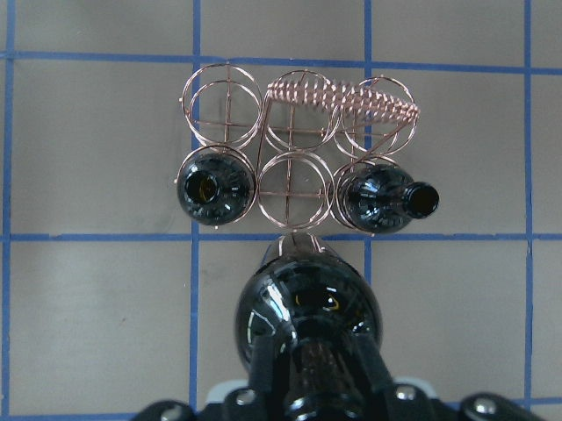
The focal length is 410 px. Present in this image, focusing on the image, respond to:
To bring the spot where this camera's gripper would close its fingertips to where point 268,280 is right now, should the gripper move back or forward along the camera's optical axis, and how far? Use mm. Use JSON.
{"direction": "forward", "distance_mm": 42}

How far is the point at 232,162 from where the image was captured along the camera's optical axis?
39.2cm

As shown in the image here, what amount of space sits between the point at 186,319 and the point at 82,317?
0.136m

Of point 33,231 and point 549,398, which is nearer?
point 33,231

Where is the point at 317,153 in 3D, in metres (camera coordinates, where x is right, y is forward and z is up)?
(0.043, 0.559, 0.075)

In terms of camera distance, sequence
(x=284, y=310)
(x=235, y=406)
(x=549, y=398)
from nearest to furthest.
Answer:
(x=235, y=406)
(x=284, y=310)
(x=549, y=398)

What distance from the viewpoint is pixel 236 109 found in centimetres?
55.0

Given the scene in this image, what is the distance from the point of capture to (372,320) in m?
0.199

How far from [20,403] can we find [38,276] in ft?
0.558

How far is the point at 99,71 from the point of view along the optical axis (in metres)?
0.537

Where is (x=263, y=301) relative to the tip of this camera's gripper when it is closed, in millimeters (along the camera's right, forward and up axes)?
(-21, 34, 15)

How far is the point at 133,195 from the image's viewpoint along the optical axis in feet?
1.776

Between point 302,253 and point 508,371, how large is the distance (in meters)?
0.523

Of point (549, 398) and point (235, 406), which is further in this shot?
point (549, 398)

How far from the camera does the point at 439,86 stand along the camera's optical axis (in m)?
0.572

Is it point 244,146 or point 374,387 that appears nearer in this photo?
point 374,387

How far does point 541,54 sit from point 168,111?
1.760 ft

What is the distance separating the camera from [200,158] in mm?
390

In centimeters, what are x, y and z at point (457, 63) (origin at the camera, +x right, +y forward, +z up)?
(24.2, 57.4, 20.5)

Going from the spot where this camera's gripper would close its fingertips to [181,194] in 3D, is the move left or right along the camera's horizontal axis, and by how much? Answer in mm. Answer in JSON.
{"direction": "left", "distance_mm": 111}

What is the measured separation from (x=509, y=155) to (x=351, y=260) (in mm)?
273

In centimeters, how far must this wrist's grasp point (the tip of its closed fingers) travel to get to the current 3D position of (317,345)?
1.7

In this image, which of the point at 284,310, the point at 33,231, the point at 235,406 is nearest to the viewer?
the point at 235,406

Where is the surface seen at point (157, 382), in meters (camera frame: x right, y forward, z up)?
(-0.173, 0.546, -0.236)

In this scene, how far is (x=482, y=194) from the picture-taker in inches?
22.76

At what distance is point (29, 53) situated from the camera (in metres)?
0.529

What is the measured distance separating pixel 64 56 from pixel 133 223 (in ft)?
0.781
